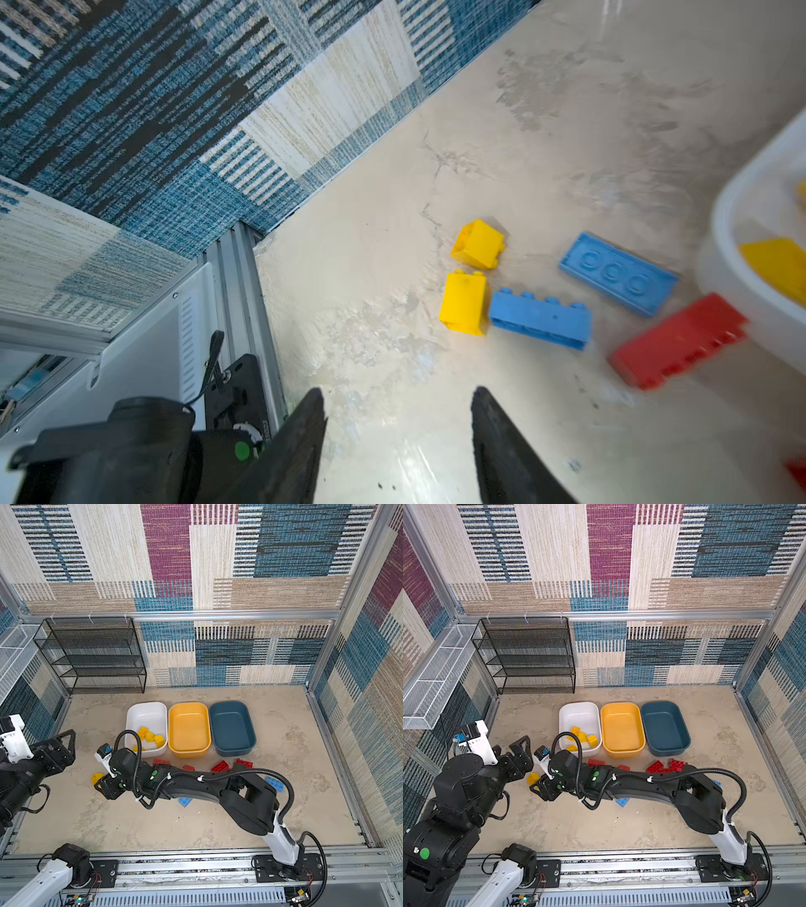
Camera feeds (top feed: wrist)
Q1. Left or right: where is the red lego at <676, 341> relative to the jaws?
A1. right

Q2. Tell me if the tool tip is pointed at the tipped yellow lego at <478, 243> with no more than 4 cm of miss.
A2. no

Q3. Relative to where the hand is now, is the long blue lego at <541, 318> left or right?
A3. right

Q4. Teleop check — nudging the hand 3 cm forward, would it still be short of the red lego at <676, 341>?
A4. yes

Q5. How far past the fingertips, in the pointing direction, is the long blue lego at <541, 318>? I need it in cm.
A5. 9.4 cm

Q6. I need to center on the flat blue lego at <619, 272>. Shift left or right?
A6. right

